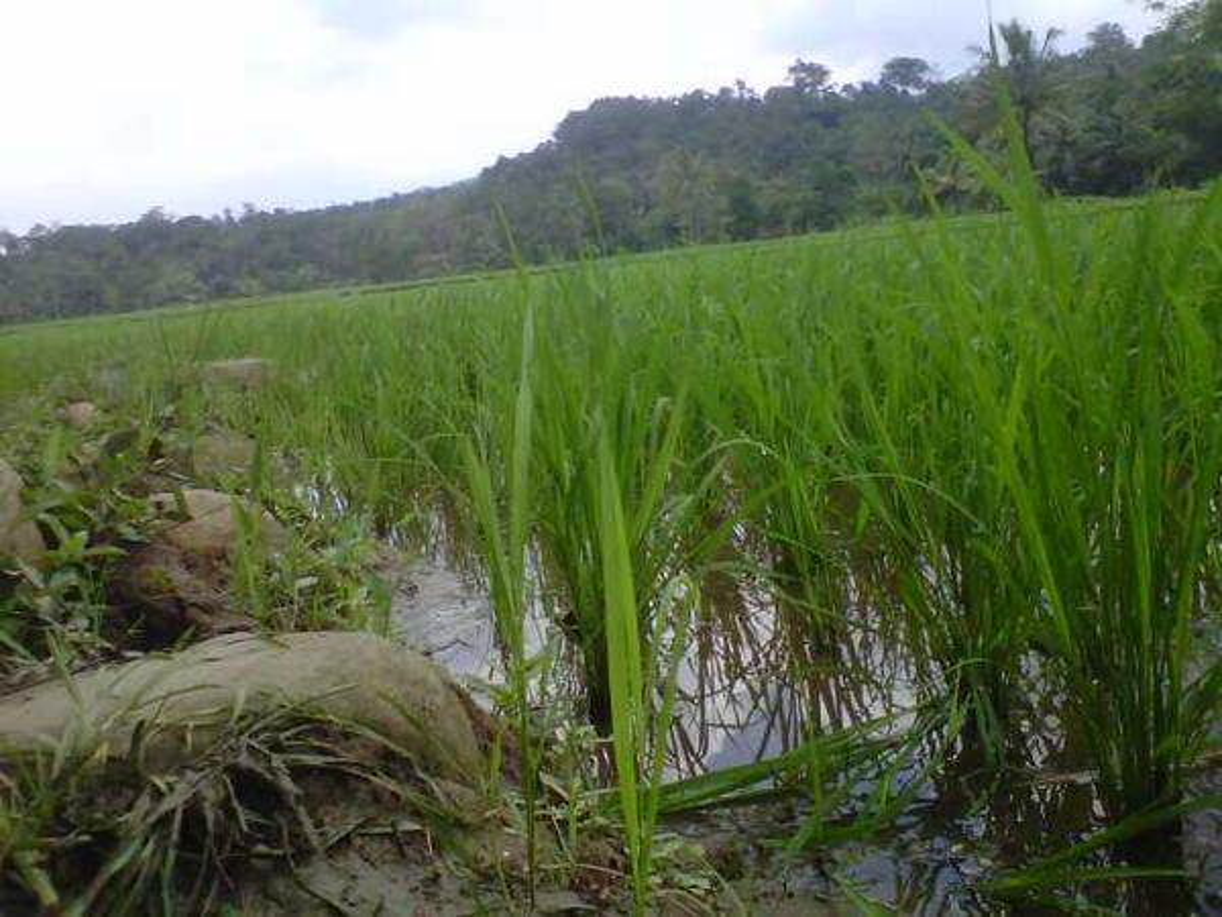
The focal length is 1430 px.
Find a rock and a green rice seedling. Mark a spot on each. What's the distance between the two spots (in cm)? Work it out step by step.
Rock: pixel (194, 565), depth: about 170.4 cm
Green rice seedling: pixel (1119, 486), depth: about 111.1 cm
Gap across the image: about 89.6 cm
Depth gap = 170.4 - 111.1 = 59.3 cm
Straight-line distance = sqrt(gap across the image^2 + depth gap^2) = sqrt(89.6^2 + 59.3^2) = 107.4 cm
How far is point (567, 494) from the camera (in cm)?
144.2
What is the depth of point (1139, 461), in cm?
108.9
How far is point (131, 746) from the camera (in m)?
1.09
